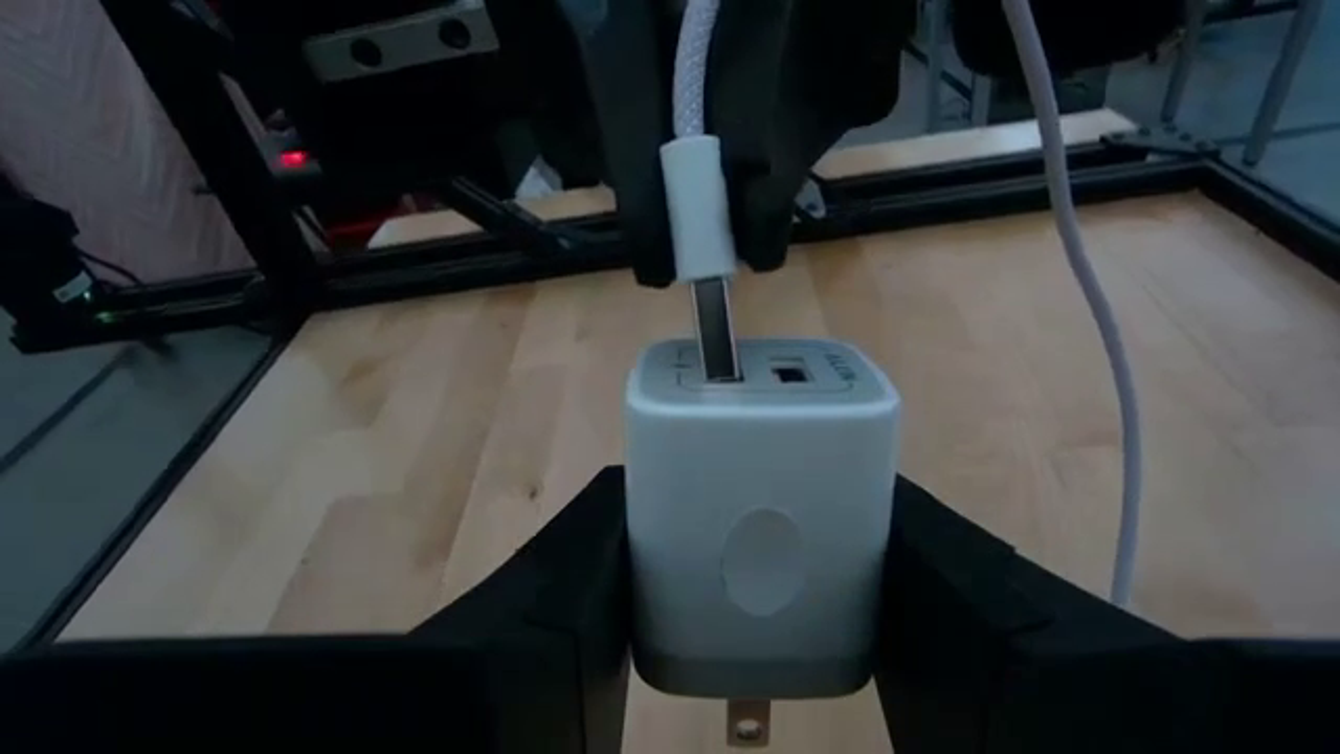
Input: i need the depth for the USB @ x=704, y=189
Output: ~3.3 inches
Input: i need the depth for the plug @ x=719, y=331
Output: ~3.4 inches
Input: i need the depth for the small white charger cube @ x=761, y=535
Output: ~3.1 inches
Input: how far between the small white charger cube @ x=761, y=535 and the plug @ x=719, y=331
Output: ~1.0 inches
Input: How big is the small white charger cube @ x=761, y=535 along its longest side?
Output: ~1.8 inches
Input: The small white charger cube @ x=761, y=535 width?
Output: ~1.2 inches
